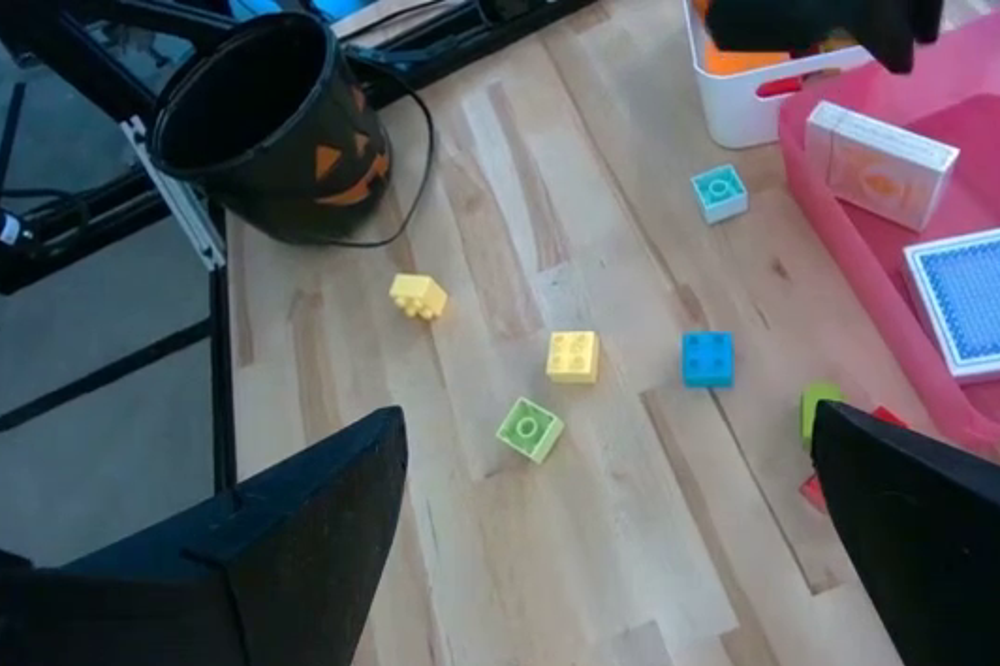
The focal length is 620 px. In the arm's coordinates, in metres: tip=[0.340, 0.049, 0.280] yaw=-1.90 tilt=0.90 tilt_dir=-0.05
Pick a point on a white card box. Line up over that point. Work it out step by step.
White card box: pixel (886, 168)
Where the gripper would land: (753, 591)
Error right in the image ≈ 0.121 m
Error up in the image ≈ 0.244 m
Image right, in the arm's axes = (cos(yaw), sin(yaw)) = (cos(-1.90), sin(-1.90)) = (-0.323, -0.946)
Image up, in the arm's axes = (-sin(yaw), cos(yaw)) = (0.946, -0.323)
Move = error right × image right + error up × image up = 0.121 × (-0.323, -0.946) + 0.244 × (0.946, -0.323) = (0.192, -0.193) m
Target = tip + move = (0.340, 0.049) + (0.192, -0.193) = (0.532, -0.144) m
Distance to move = √(0.192² + (-0.193)²) = 0.272 m
Lined up to begin with (within 0.02 m)? 0.272 ≥ 0.02, so no
